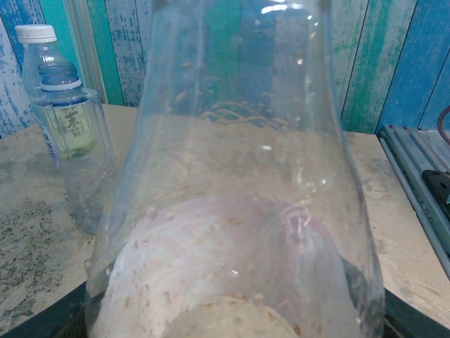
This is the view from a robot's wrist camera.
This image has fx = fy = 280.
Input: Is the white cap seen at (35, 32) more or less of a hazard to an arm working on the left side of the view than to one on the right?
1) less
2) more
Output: 2
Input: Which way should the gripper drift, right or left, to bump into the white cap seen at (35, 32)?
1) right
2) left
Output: 2
